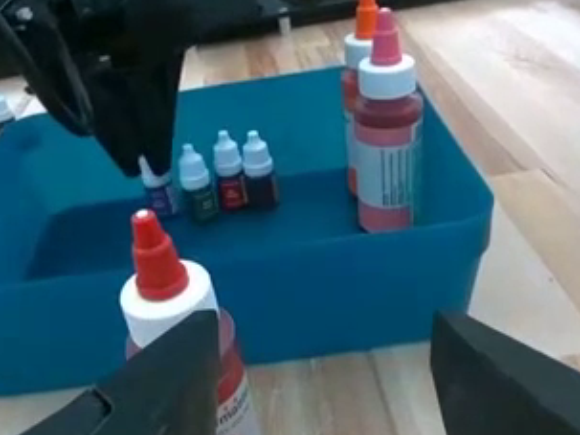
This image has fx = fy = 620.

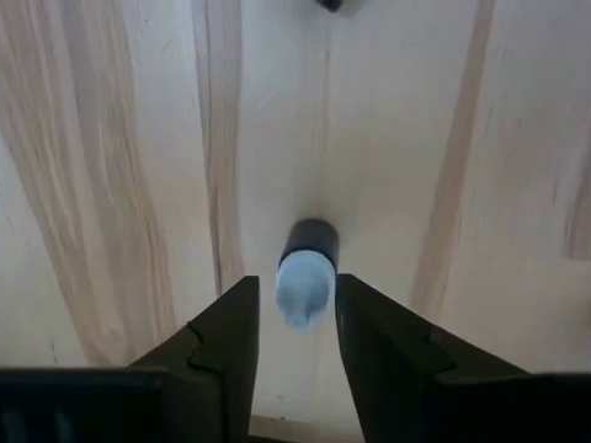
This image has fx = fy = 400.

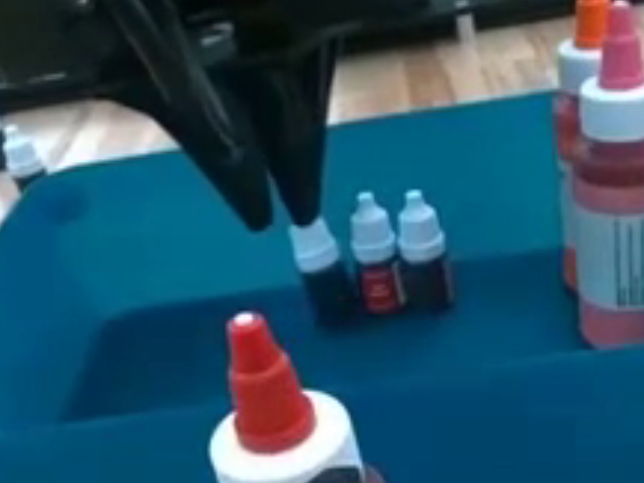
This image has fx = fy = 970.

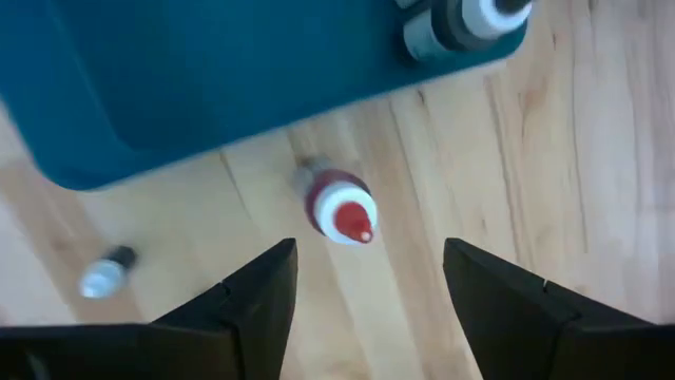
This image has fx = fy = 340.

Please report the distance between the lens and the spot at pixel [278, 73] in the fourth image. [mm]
From where the picture was taken, the spot at pixel [278, 73] in the fourth image is about 231 millimetres away.
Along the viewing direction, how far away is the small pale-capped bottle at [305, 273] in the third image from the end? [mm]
The distance between the lens and the small pale-capped bottle at [305, 273] in the third image from the end is 111 millimetres.
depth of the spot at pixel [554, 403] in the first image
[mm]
Relative to the camera, the spot at pixel [554, 403] in the first image sits at a depth of 72 millimetres.
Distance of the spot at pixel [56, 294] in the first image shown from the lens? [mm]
The distance between the lens and the spot at pixel [56, 294] in the first image shown is 236 millimetres.
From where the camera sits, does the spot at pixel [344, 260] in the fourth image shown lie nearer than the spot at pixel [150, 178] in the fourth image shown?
No
